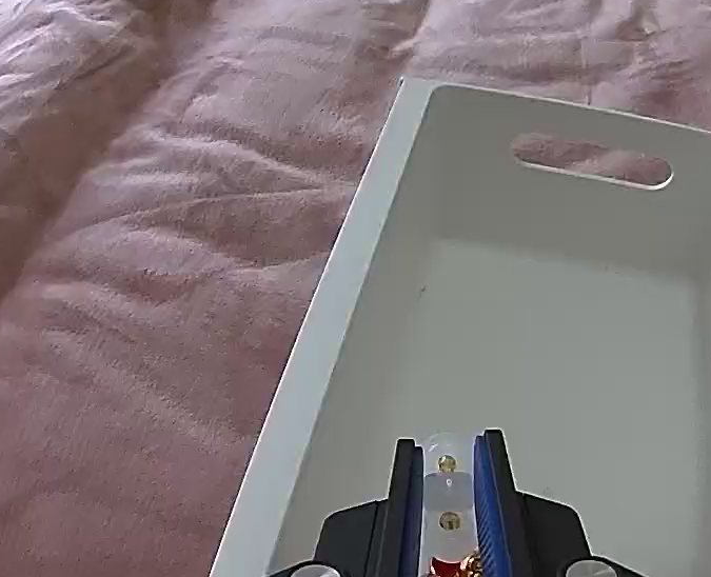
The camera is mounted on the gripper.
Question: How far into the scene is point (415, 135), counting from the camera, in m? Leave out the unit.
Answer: 0.255

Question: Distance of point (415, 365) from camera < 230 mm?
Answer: no

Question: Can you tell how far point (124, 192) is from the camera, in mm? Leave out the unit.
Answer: 380

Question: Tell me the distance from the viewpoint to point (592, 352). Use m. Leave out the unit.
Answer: 0.297

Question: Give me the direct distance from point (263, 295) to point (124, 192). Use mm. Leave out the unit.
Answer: 124

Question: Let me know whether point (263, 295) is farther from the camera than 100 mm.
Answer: yes

